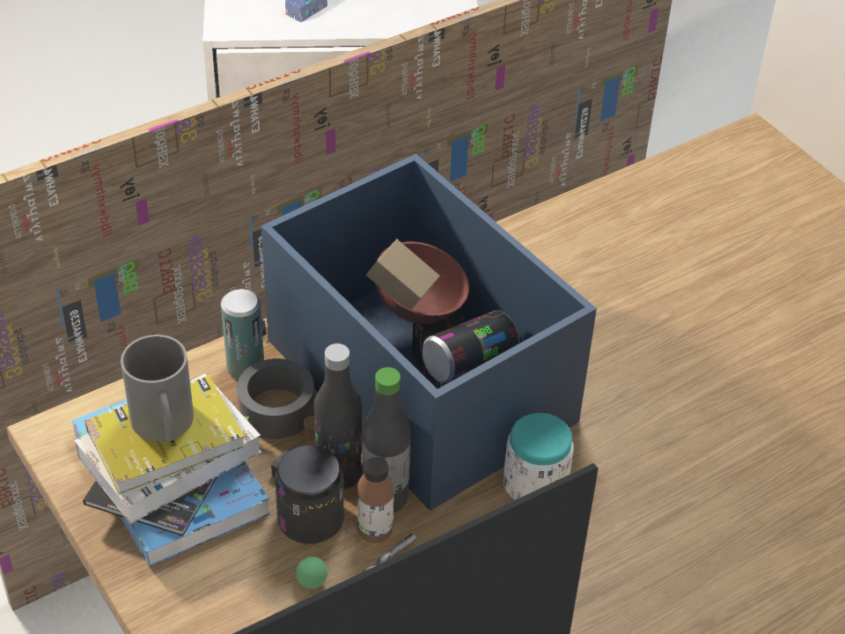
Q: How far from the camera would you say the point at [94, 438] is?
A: The point at [94, 438] is at a depth of 1.96 metres.
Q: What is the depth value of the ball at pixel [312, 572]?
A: Looking through the camera, the ball at pixel [312, 572] is about 1.90 metres away.
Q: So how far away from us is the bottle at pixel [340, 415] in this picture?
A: By my estimate, the bottle at pixel [340, 415] is 1.93 metres from the camera.
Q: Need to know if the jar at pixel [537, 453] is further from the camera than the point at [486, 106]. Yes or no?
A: No
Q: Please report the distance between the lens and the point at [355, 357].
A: The distance between the lens and the point at [355, 357] is 2.00 metres.
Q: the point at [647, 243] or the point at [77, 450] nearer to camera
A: Out of the point at [647, 243] and the point at [77, 450], closest to the camera is the point at [77, 450].
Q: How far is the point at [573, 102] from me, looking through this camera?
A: The estimated depth of the point at [573, 102] from the camera is 2.77 metres.
